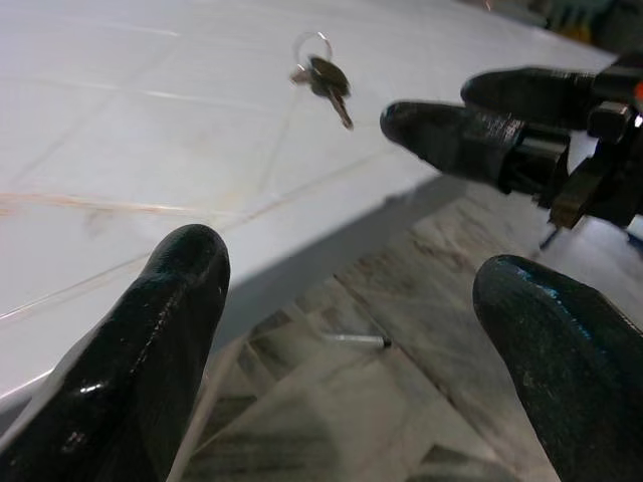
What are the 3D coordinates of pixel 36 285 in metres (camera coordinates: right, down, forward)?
(-0.128, 0.020, 0.180)

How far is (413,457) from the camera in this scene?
32.42 inches

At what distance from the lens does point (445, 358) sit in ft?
3.153

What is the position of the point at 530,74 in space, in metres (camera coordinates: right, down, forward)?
(0.098, -0.079, 0.192)

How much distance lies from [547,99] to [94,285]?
0.229m

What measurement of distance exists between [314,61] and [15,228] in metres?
0.227

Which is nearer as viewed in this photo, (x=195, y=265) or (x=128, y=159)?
(x=195, y=265)

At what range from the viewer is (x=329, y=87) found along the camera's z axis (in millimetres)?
314

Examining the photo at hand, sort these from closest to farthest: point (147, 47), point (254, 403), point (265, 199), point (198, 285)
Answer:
point (198, 285) < point (265, 199) < point (147, 47) < point (254, 403)

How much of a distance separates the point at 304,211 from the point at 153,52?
0.766 feet

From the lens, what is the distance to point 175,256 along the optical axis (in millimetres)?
85

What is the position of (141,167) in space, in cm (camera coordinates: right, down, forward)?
(-10.9, -4.4, 24.1)

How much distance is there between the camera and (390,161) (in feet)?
0.921

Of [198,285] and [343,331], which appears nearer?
[198,285]

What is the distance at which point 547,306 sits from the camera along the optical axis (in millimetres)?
77

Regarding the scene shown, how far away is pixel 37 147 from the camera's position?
0.241m

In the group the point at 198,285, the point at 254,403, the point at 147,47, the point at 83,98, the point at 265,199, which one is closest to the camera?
the point at 198,285

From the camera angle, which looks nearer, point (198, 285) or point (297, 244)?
point (198, 285)

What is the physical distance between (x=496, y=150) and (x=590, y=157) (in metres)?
0.039

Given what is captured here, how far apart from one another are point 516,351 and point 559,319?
0.014 metres

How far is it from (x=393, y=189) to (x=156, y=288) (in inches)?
8.17

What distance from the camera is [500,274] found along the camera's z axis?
0.312 feet

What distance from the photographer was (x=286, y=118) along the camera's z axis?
0.301 meters
